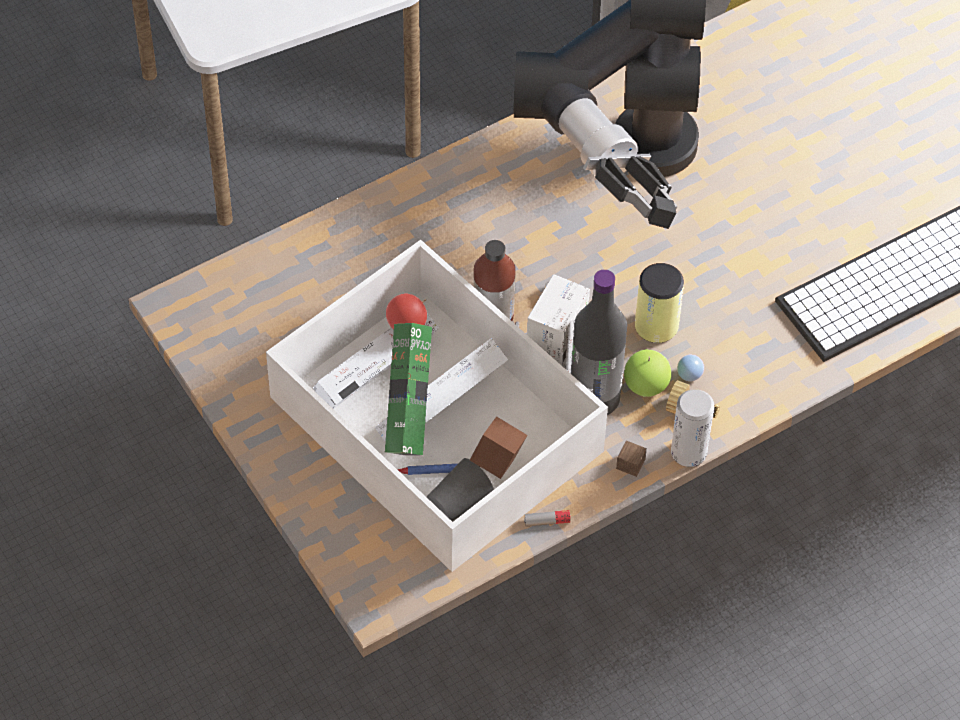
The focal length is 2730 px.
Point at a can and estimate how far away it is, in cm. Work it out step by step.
Location: (692, 427)
Endpoints: (674, 425), (710, 430)
Span in pixels = sqrt((710 - 674)^2 + (430 - 425)^2) = 36 px
Real span: about 5.1 cm
Depth = focal length * real span / span in pixels = 2730 * 5.1 / 36 = 386.7 cm
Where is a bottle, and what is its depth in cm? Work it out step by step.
Location: (496, 277)
Endpoints: (473, 279), (514, 280)
Span in pixels = sqrt((514 - 473)^2 + (280 - 279)^2) = 41 px
Real span: about 6.0 cm
Depth = focal length * real span / span in pixels = 2730 * 6.0 / 41 = 399.5 cm
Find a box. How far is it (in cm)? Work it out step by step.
Location: (458, 380)
Endpoints: (427, 403), (499, 349)
Span in pixels = sqrt((499 - 427)^2 + (403 - 349)^2) = 90 px
Real span: about 13.8 cm
Depth = focal length * real span / span in pixels = 2730 * 13.8 / 90 = 418.6 cm
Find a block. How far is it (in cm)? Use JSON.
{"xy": [662, 212], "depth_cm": 396.7}
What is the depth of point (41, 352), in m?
4.85
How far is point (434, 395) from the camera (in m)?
3.93
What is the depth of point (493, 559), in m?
3.89
